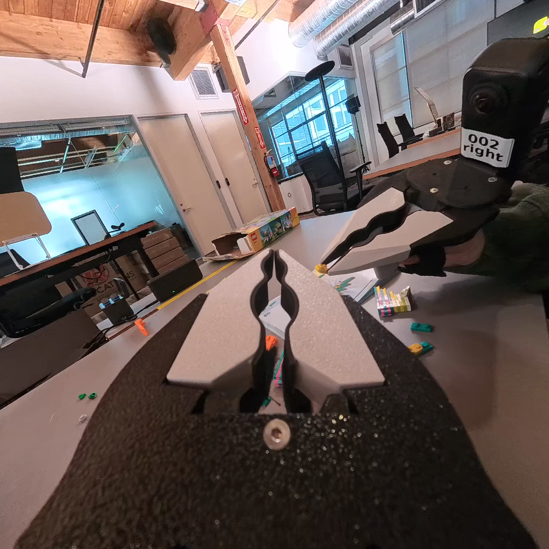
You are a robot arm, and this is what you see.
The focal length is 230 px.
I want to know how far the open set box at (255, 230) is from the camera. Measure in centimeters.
Close to 67.8 cm.

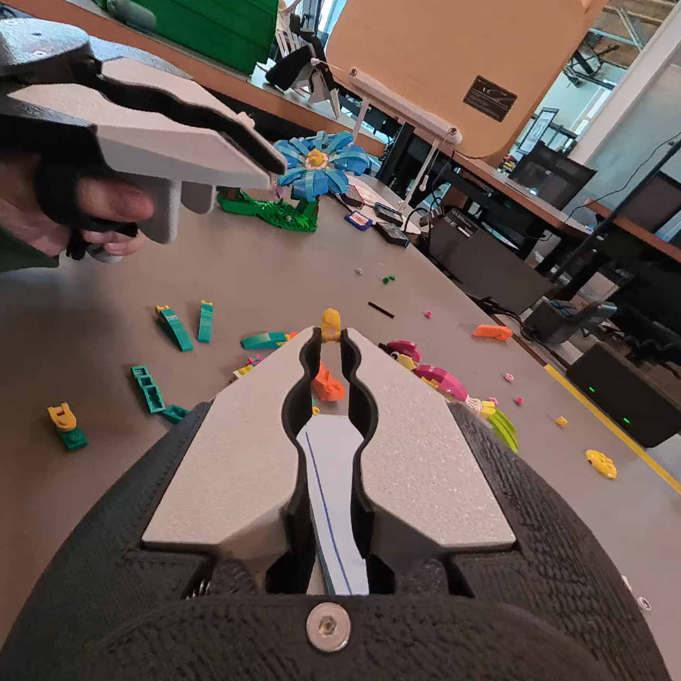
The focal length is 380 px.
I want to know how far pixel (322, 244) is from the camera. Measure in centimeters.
Close to 49.0 cm.

